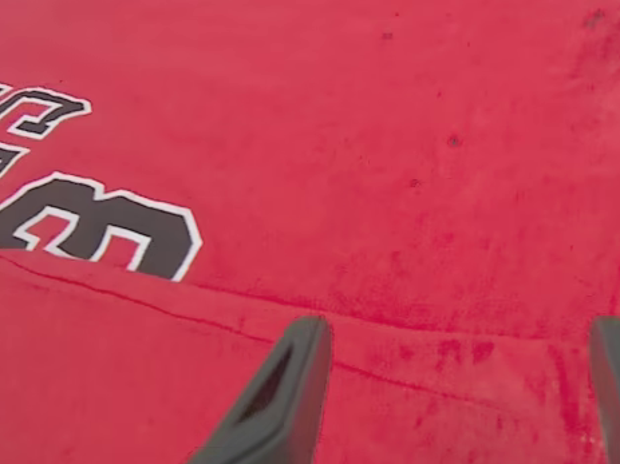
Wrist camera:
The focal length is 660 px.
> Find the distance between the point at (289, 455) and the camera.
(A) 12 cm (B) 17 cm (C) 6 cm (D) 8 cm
D
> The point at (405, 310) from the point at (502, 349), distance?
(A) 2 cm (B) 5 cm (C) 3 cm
C
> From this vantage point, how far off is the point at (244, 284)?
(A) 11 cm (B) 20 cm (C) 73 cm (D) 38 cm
B
